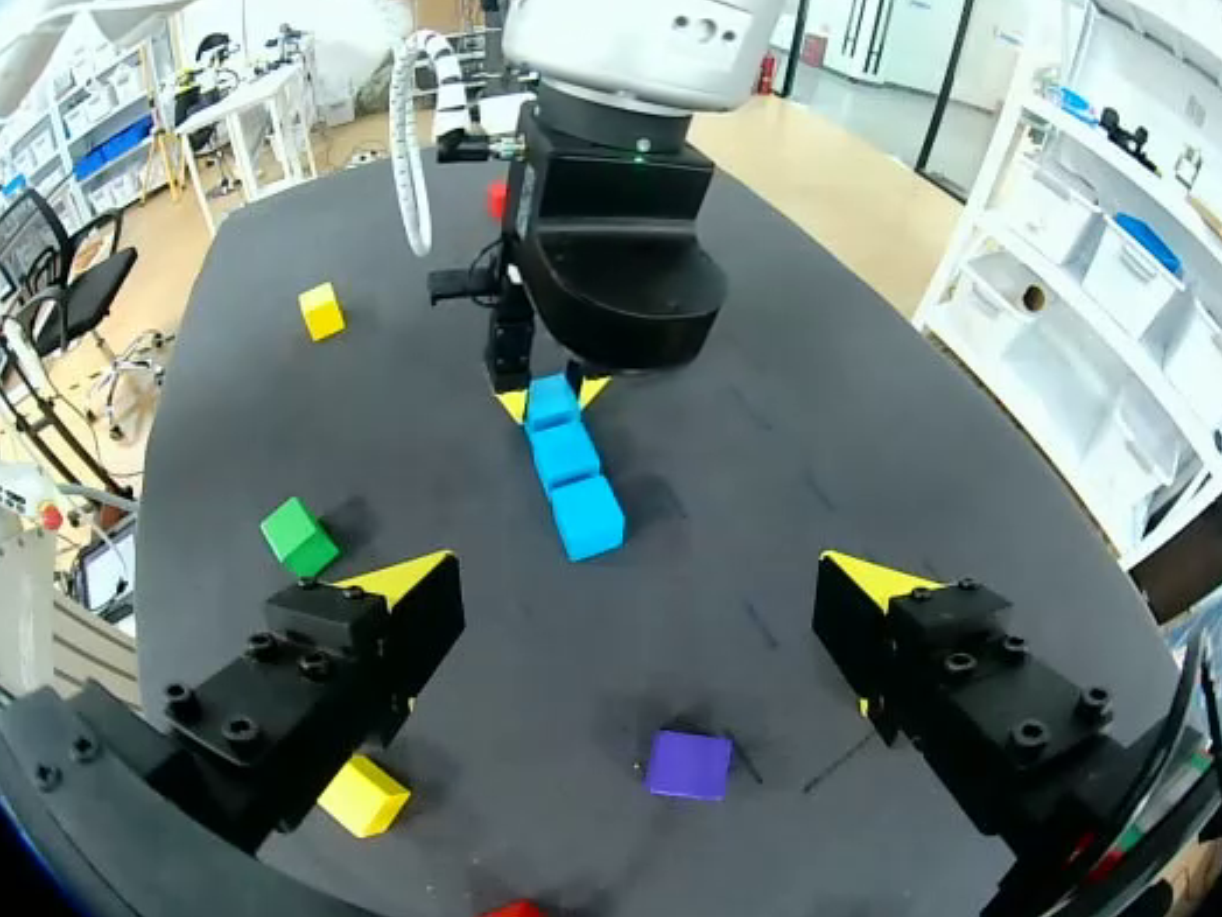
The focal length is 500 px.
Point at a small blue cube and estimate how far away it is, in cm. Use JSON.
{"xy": [586, 509], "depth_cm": 23.8}
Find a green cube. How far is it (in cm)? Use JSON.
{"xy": [297, 537], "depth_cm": 20.1}
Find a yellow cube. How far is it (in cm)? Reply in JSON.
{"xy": [318, 304], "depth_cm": 32.1}
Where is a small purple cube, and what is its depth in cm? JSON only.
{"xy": [691, 764], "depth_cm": 15.8}
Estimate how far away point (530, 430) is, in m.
0.275
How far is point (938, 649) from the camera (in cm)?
6.0
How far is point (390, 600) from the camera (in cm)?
7.5
